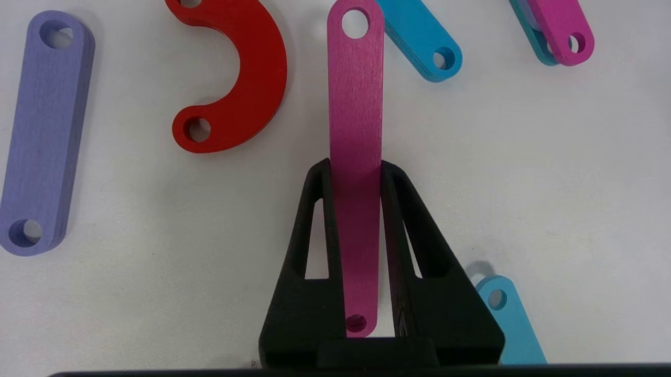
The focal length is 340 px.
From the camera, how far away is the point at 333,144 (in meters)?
0.114

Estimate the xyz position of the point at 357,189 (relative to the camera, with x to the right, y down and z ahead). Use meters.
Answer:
(0.009, 0.001, 0.119)

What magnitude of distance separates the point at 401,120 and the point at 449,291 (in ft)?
0.299

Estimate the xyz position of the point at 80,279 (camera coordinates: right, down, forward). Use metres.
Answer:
(-0.096, 0.036, 0.128)

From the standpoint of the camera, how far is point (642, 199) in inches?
6.79

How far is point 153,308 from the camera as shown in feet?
0.436

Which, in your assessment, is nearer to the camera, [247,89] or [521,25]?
[247,89]

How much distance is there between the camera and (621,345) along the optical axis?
0.564 ft

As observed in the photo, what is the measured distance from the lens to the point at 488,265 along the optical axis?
15.8cm

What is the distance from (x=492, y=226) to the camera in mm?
158

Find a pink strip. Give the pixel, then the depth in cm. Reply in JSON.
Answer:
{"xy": [355, 121], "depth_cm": 11.2}

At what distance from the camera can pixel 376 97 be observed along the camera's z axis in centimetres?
11.0

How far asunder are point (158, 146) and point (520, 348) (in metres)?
0.177

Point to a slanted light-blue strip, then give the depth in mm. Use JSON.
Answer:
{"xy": [421, 39], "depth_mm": 144}

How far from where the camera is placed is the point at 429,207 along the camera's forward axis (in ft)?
0.501

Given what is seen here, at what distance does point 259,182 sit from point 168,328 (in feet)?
0.225

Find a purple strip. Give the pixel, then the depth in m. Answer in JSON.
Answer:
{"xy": [45, 131], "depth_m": 0.119}

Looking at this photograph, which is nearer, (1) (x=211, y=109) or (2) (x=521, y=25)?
(1) (x=211, y=109)

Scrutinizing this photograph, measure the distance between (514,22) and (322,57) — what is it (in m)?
0.095
